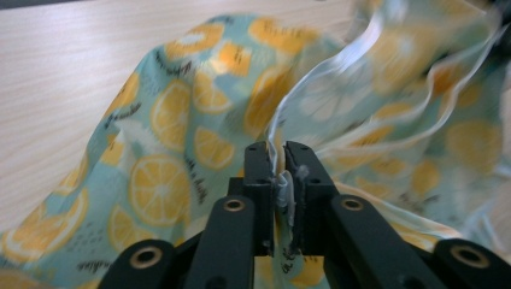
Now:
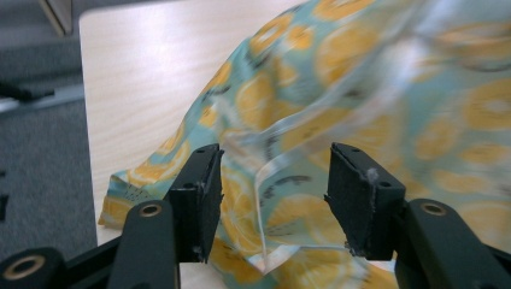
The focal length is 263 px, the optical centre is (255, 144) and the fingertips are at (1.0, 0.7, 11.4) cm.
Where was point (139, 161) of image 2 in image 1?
[23, 214]
